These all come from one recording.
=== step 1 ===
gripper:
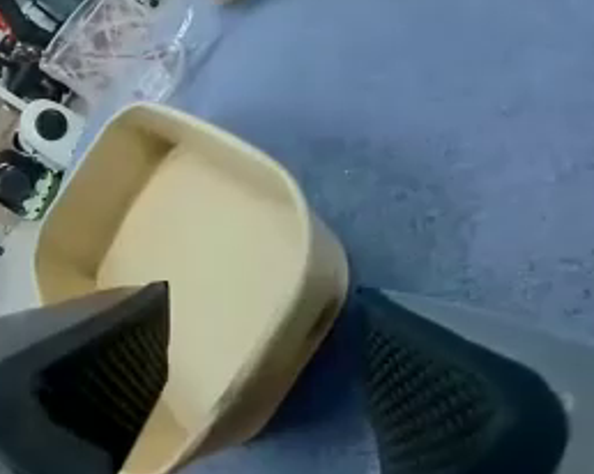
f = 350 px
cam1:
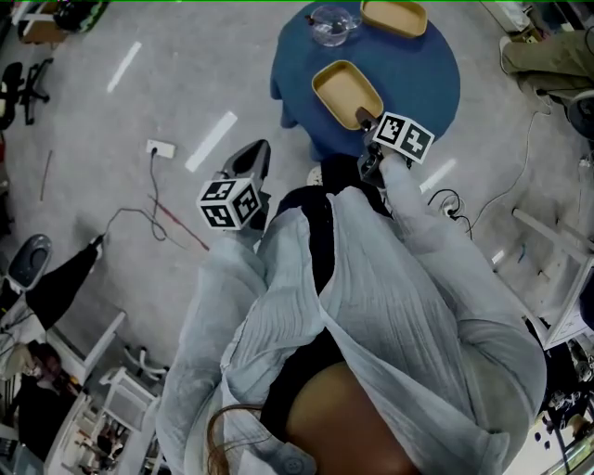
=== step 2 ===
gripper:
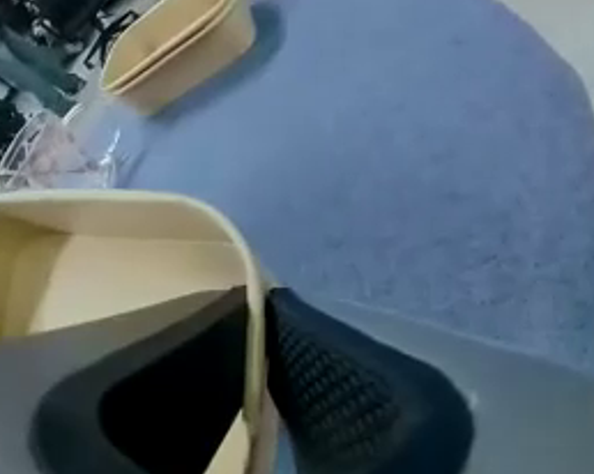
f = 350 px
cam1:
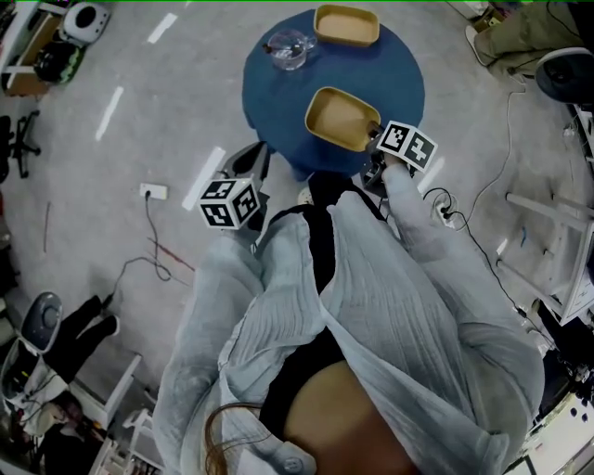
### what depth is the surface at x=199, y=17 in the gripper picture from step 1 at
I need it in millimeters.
267

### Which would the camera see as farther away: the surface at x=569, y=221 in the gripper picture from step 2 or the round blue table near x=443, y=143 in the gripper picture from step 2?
round blue table near x=443, y=143 in the gripper picture from step 2

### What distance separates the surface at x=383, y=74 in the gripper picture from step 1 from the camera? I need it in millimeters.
150

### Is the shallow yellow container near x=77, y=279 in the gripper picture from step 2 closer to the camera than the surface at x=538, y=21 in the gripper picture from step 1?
no

